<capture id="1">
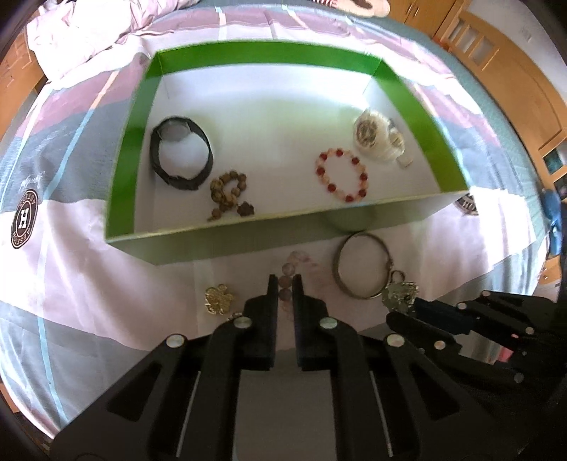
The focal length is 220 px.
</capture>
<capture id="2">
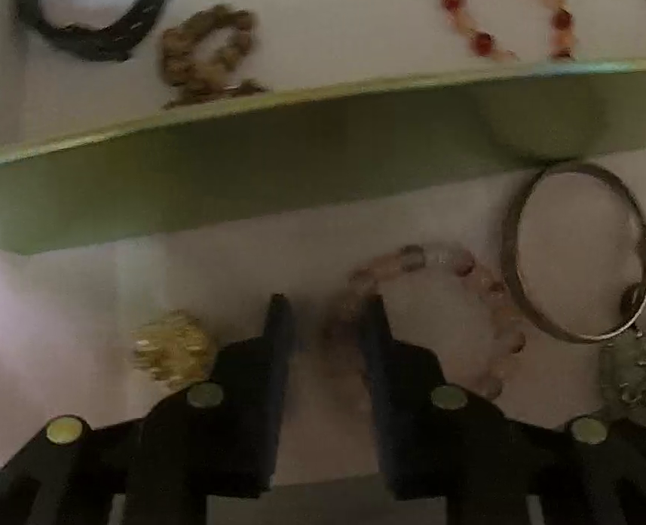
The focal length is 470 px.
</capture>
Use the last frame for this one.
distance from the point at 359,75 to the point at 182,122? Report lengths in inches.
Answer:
4 in.
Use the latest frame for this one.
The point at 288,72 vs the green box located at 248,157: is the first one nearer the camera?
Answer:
No.
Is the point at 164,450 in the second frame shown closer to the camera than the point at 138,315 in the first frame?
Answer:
Yes.
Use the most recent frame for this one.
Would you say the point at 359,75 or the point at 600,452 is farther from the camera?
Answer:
The point at 359,75.
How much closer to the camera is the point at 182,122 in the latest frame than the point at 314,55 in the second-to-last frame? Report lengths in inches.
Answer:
5 in.
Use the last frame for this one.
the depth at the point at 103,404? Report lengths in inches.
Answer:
5 in.
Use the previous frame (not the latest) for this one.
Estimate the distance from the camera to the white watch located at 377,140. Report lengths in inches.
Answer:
8 in.
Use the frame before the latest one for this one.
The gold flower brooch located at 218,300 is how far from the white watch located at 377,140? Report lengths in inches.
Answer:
8 in.
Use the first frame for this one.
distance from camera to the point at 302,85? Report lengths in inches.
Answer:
9 in.
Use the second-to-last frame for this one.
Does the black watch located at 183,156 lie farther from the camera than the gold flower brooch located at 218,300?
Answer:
Yes.
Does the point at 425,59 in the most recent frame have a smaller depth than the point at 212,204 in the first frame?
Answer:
Yes.
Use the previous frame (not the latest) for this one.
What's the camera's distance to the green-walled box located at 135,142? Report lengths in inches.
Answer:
5 in.
